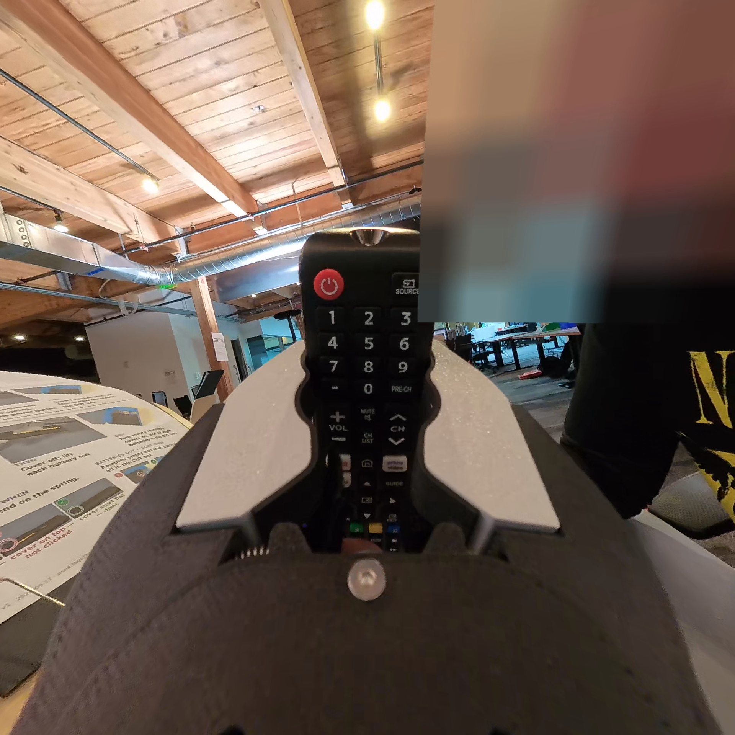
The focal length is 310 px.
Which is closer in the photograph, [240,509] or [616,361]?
[240,509]

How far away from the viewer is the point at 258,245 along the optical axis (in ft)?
13.034

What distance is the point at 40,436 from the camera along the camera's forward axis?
0.997 ft

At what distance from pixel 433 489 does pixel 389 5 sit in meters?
3.370

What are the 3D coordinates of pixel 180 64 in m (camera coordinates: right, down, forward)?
(-1.370, -2.220, 2.260)

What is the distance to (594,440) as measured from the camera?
1.260 feet

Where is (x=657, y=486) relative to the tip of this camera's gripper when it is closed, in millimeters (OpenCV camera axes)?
(348, 153, 227)

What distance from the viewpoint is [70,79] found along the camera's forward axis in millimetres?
1843

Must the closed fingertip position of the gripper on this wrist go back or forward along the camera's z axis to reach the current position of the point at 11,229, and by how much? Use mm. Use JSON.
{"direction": "forward", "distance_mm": 2411}

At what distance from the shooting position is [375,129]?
337.8 cm

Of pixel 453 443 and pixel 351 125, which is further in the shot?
pixel 351 125

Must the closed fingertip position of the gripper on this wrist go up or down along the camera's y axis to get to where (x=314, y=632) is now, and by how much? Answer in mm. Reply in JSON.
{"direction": "down", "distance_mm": 48}

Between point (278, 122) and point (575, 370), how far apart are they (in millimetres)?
4593

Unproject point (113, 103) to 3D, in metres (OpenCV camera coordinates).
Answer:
(-1.676, -1.739, 2.032)

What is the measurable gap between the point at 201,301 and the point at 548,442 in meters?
5.102

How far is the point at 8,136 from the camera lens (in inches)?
97.87

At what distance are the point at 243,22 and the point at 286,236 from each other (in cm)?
197.5

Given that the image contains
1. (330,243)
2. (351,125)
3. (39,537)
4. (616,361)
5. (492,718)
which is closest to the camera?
(492,718)

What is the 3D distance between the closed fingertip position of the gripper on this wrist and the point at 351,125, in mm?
3985

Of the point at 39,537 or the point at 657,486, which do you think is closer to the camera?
the point at 39,537

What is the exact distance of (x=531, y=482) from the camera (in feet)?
0.224

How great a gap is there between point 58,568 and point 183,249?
16.555ft

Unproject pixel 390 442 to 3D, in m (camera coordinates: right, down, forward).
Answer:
(0.009, 0.030, 0.125)

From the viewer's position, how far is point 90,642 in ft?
0.150

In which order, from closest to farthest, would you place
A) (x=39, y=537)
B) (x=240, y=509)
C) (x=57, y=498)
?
(x=240, y=509), (x=39, y=537), (x=57, y=498)

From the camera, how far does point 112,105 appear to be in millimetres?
2052

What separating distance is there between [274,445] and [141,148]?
4103 mm
